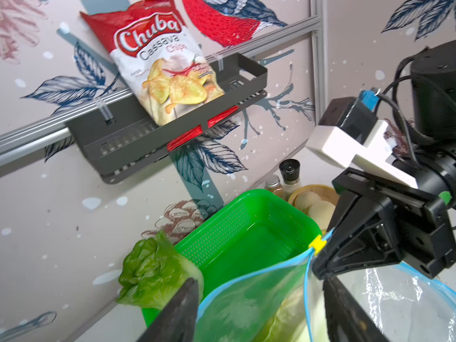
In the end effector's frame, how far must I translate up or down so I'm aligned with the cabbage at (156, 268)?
24.8 centimetres down.
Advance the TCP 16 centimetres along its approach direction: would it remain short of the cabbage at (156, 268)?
Yes.
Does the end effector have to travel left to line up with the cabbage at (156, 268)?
Yes.
